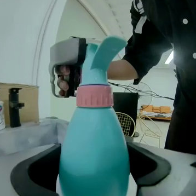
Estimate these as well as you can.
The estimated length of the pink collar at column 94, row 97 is 3.7 centimetres.
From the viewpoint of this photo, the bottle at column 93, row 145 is 6.9 centimetres away.
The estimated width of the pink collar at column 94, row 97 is 2.2 centimetres.
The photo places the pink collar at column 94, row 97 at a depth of 7.8 centimetres.
